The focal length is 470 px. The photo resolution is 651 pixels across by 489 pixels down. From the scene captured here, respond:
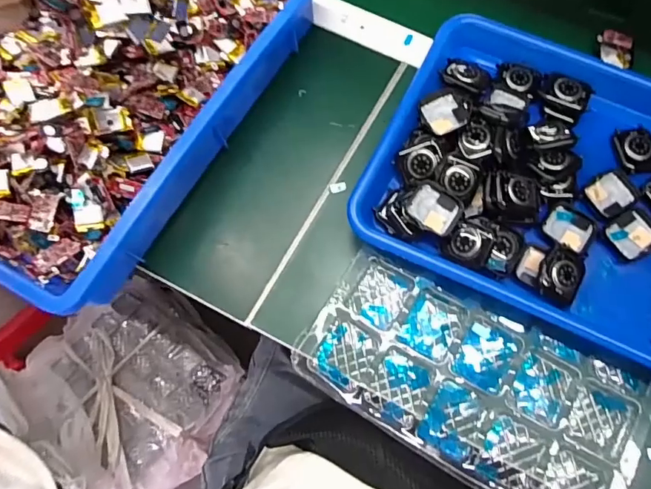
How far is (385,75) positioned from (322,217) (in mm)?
161

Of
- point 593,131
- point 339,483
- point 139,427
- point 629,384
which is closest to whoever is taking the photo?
point 629,384

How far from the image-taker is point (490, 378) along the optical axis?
1.182ft

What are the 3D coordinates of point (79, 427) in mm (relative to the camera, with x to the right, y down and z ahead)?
(-420, 317, 880)

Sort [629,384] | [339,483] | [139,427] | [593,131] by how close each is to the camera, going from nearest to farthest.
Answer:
[629,384] → [593,131] → [339,483] → [139,427]

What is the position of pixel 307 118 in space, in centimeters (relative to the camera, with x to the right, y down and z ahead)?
(-1.5, -12.1, 45.5)

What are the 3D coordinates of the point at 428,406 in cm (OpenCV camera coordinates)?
(8.1, 12.6, 36.0)

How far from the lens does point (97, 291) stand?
0.379 metres

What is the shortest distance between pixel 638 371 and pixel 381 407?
0.206 m

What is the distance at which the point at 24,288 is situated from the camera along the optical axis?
0.366 metres

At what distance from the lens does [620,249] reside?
356mm

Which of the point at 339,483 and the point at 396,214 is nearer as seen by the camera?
the point at 396,214

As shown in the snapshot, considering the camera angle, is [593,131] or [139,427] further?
[139,427]

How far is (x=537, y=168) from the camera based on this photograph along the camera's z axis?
1.245ft

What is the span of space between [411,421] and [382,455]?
80mm

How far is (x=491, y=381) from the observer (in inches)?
14.17

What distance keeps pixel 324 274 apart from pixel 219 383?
0.555 meters

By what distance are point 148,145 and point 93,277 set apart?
121 mm

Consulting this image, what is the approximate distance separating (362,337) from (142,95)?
0.278 metres

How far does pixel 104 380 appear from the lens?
90.6cm

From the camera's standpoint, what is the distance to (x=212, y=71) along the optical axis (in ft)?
1.491

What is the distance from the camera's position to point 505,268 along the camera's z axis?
360 mm
